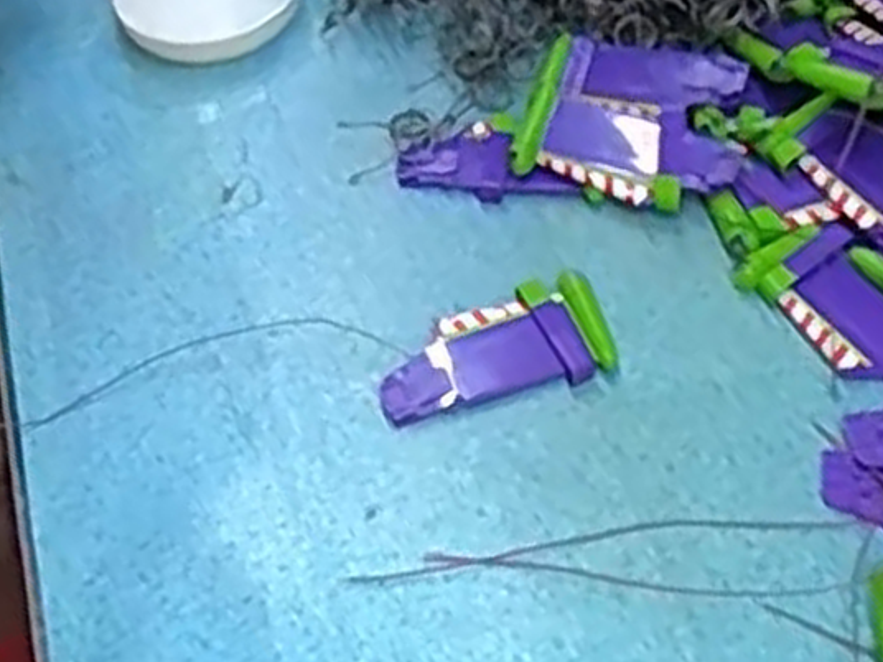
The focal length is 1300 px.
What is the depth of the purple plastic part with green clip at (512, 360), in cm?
50.1
